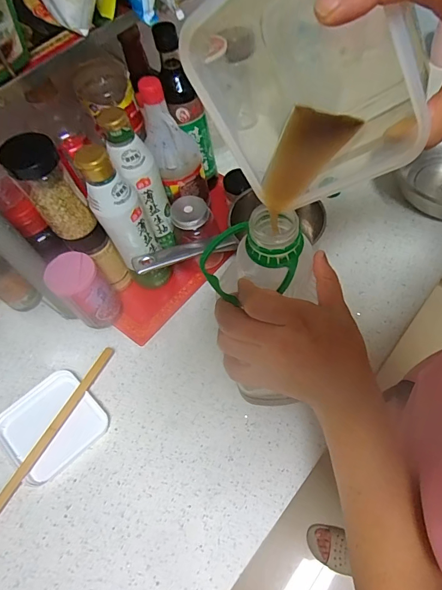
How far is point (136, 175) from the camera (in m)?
0.49
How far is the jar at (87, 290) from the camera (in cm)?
53.4
